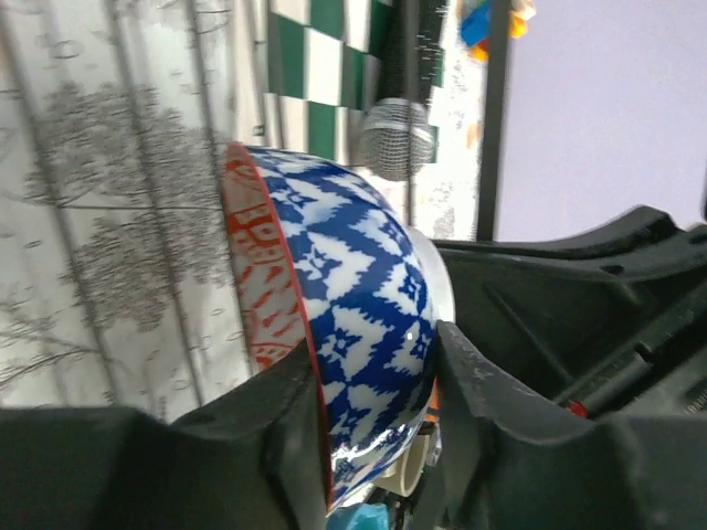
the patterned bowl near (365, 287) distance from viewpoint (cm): 11.2
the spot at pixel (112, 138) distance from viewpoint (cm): 16.6
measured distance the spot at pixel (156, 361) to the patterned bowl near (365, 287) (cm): 12.3
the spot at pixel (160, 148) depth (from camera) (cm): 18.4
